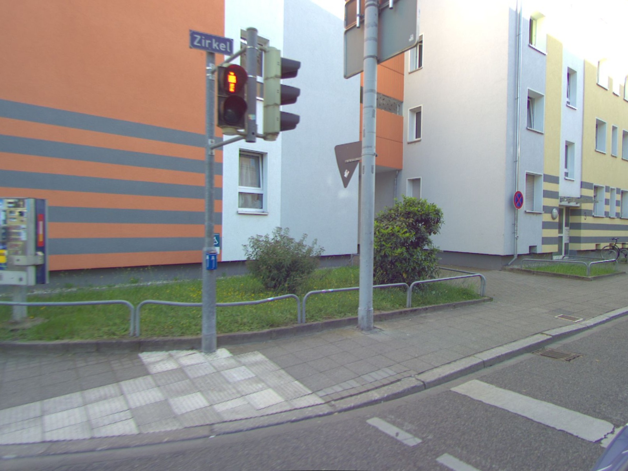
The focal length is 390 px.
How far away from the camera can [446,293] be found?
24.9 feet

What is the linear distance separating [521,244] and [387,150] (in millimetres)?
5926

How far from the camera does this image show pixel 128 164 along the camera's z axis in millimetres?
7915

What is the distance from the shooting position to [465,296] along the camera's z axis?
24.9 ft

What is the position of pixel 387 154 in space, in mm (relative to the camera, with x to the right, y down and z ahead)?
(2921, -3101, 15397)

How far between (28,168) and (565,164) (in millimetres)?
16735

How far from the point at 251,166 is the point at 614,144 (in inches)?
675

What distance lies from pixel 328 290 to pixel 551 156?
11544 mm

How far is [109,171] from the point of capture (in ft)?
25.4

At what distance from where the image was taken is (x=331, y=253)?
37.6 ft

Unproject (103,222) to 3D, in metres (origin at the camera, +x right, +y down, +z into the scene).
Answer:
(-4.10, -0.25, 7.70)

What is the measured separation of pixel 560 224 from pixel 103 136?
1508 centimetres

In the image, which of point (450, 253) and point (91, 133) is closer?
point (91, 133)

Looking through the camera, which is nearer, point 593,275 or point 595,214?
point 593,275

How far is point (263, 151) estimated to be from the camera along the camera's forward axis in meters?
10.1

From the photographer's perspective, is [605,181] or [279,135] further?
[605,181]

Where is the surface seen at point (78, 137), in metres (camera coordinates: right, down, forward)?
(-4.37, -1.76, 7.37)

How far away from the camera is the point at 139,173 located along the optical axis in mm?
8072

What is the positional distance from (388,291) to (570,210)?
12.9 m

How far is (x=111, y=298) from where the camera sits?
20.9 feet

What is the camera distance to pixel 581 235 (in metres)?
15.9

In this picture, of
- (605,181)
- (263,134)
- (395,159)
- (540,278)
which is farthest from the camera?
(605,181)

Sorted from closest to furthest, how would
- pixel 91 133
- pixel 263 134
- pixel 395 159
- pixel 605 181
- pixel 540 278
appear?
1. pixel 263 134
2. pixel 91 133
3. pixel 540 278
4. pixel 395 159
5. pixel 605 181
